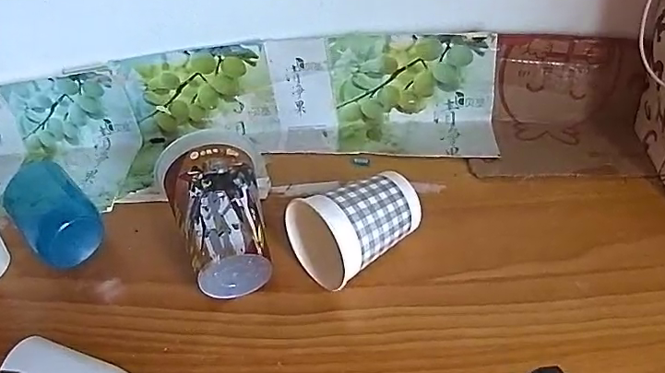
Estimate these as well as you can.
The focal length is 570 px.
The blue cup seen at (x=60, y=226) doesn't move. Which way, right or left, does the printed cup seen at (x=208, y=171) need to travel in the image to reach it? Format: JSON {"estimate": "left"}
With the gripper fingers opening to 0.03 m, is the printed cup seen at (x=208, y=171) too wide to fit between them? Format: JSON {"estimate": true}
